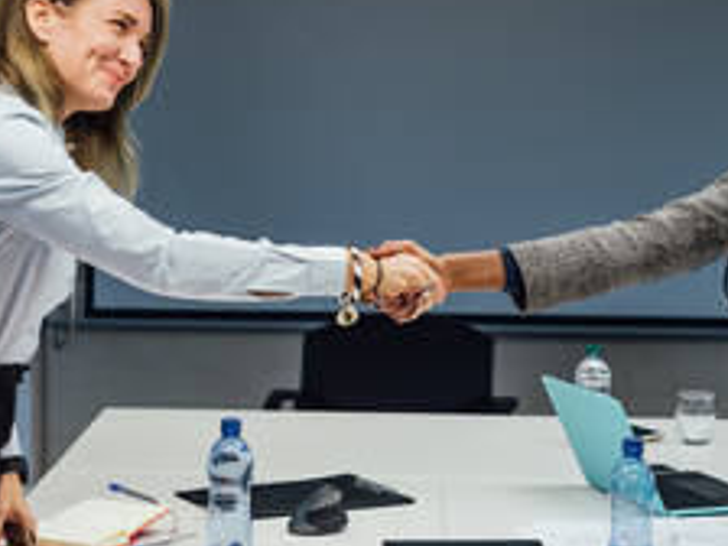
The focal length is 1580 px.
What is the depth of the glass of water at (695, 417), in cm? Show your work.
Endpoints: (695, 389), (695, 445)
Physical span ≈ 13.5 cm
Apparent span = 445 − 389 = 56 px
Depth = focal length × physical span / apparent span = 1580 × 13.5 / 56 = 380.9 cm
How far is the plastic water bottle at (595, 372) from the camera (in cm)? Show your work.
Endpoints: (595, 345), (595, 391)
Physical span ≈ 12.2 cm
Apparent span = 391 − 345 = 46 px
Depth = focal length × physical span / apparent span = 1580 × 12.2 / 46 = 419.0 cm
